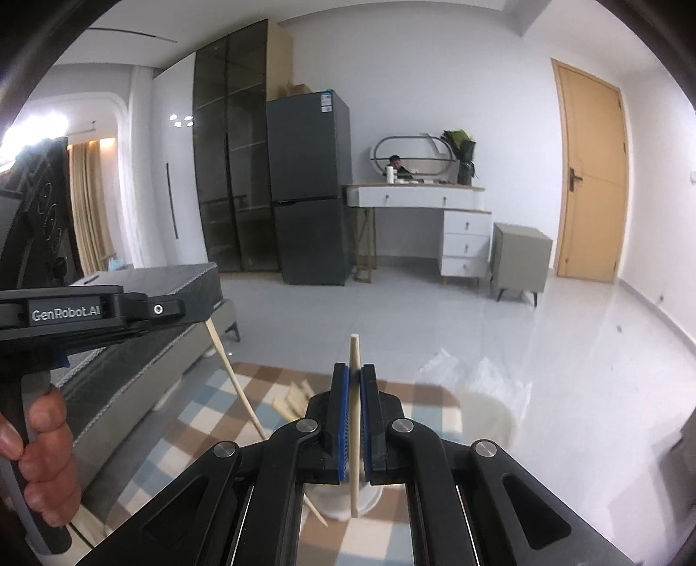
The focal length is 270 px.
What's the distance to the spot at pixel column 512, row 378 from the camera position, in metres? 0.980 m.
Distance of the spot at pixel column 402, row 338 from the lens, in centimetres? 133.1 cm.
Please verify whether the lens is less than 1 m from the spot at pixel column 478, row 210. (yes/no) No.
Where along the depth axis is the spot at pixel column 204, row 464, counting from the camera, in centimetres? 5.7 cm.
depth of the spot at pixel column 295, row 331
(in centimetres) 142.7 cm.
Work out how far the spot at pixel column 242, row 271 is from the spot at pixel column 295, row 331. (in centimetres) 108.5 cm.
